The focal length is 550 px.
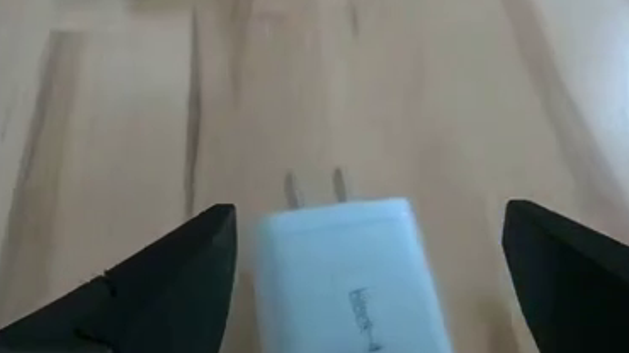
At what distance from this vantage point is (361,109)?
178 millimetres

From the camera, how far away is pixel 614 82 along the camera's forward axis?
201 mm

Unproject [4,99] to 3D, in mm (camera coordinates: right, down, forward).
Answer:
(-90, -23, 161)

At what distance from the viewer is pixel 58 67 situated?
0.554 ft

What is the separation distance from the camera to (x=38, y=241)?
0.470 ft

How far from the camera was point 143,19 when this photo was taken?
0.182 meters

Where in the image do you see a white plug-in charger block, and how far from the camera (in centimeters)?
(356, 313), 11.8 centimeters

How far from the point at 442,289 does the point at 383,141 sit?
0.159ft

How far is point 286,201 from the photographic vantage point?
159mm

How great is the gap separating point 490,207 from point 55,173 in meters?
0.125

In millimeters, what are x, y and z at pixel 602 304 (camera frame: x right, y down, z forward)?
(39, 17, 75)

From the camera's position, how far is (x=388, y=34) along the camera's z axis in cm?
19.5

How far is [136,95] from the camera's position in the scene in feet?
0.551

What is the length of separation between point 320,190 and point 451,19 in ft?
0.298

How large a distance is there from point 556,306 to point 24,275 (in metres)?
0.121

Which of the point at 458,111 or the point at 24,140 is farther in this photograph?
the point at 458,111

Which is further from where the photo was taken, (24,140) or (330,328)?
(24,140)

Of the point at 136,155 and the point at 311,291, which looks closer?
the point at 311,291
